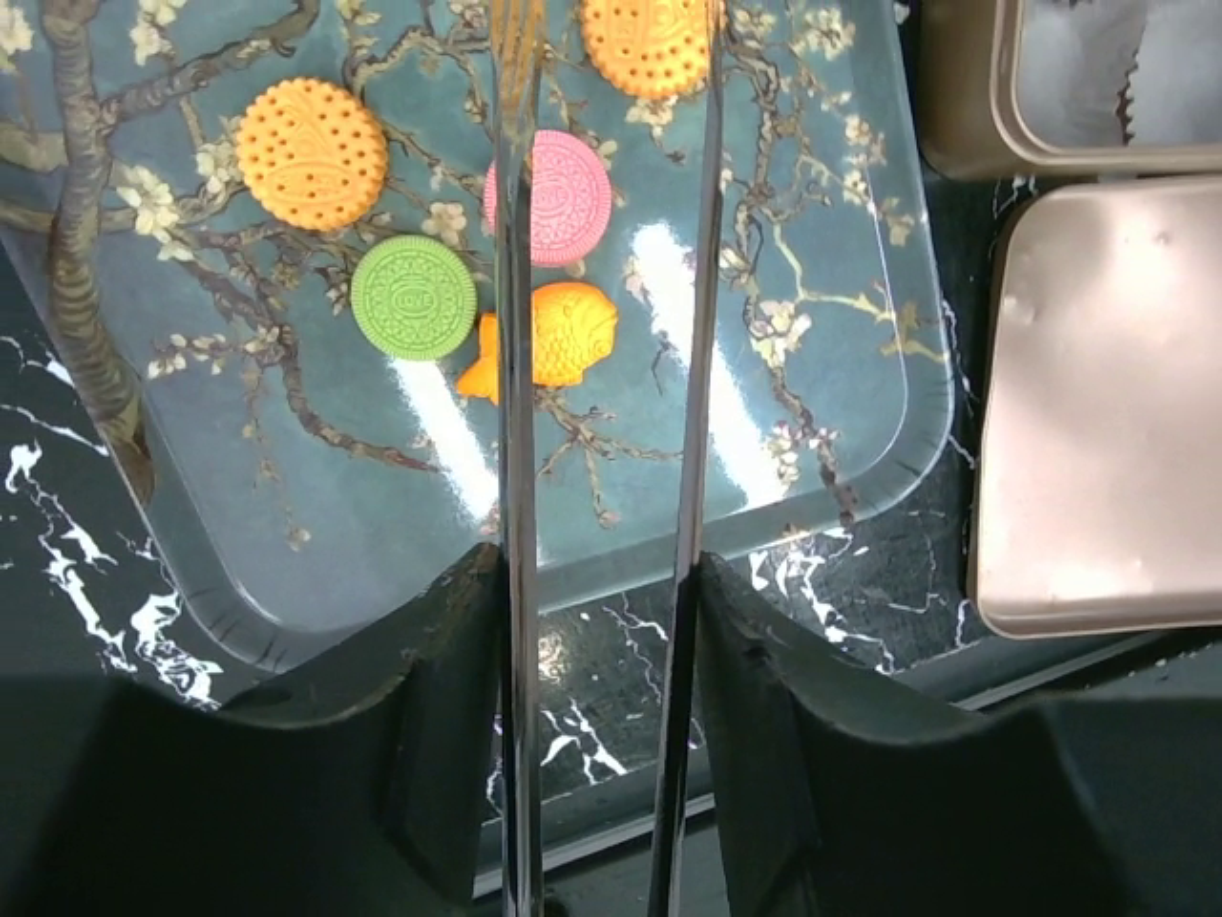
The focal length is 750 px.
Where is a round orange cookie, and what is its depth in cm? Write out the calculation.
Location: (312, 144)
Edge pixels: (263, 203), (360, 106)
Apparent span = sqrt((360 - 263)**2 + (203 - 106)**2) = 137 px
Real span ~ 4.6 cm
Distance from the camera = focal length * real span / apparent span = 750 * 4.6 / 137 = 25.2 cm
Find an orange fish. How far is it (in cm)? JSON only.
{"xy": [575, 316], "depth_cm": 25.9}
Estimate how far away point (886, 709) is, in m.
0.07
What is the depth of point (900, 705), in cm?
7.2
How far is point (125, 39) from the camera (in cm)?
24.4
